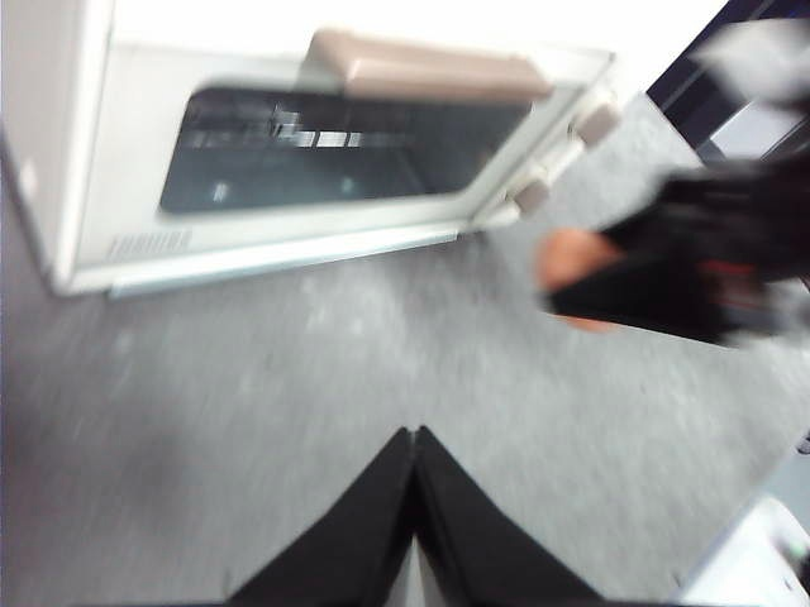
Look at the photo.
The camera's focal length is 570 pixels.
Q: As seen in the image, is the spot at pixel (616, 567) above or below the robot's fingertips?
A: below
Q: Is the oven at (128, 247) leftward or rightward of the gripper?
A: left
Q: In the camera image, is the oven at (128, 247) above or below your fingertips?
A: above
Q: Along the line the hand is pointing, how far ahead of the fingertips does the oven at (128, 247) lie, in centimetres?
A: 17.1 cm
